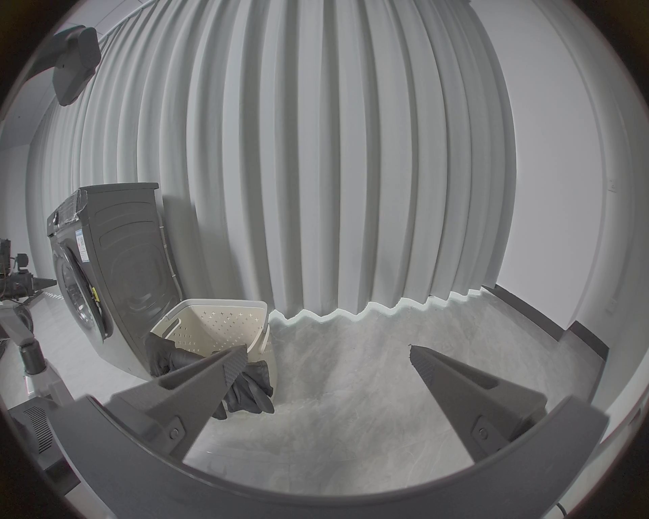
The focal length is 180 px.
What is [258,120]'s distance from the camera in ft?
2.270

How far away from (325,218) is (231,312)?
1.901 feet

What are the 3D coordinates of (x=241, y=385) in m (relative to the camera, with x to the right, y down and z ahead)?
(-0.203, 0.310, 0.348)

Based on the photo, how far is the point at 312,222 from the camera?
85.5 cm

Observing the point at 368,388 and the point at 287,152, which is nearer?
the point at 368,388

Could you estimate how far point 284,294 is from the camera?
3.081 feet

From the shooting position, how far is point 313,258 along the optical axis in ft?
3.000

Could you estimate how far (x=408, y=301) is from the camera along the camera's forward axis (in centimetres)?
110.5

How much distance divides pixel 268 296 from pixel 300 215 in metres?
0.500

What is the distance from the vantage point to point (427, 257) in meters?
0.968

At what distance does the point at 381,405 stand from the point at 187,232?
4.040 ft

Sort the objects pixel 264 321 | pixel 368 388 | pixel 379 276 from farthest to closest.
1. pixel 379 276
2. pixel 368 388
3. pixel 264 321

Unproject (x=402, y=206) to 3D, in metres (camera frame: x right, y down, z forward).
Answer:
(0.401, -0.271, 0.851)

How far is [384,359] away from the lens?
722mm

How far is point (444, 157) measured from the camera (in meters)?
0.755

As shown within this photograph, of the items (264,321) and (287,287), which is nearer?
(264,321)

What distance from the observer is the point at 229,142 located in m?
0.696

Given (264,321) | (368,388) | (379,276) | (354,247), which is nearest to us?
(264,321)

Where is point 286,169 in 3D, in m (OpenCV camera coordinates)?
(-0.177, -0.416, 0.758)

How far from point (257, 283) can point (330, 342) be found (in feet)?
1.618

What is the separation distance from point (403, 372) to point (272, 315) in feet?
2.565

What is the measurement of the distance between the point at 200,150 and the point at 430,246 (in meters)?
1.336

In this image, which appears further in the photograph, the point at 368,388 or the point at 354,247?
the point at 354,247
